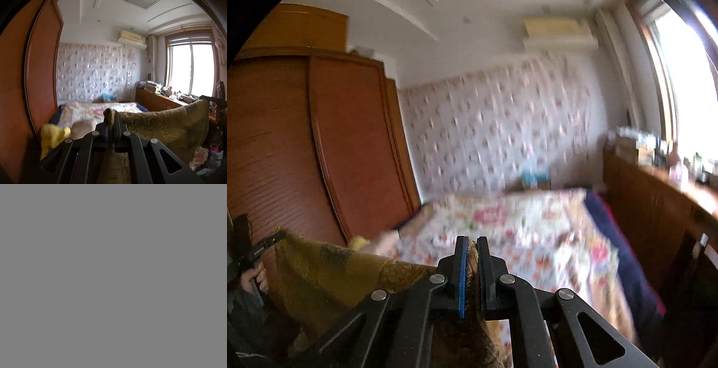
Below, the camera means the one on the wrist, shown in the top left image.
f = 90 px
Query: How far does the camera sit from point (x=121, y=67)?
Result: Roughly 219.8 centimeters.
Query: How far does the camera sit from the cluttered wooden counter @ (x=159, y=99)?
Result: Roughly 170.6 centimeters.
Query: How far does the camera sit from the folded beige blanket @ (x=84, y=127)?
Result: Roughly 43.9 centimeters.
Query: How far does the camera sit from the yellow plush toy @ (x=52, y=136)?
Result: Roughly 39.5 centimeters.
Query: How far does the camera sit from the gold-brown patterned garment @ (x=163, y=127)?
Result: Roughly 12.3 centimeters.
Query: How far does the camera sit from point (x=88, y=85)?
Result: Roughly 207.5 centimeters.
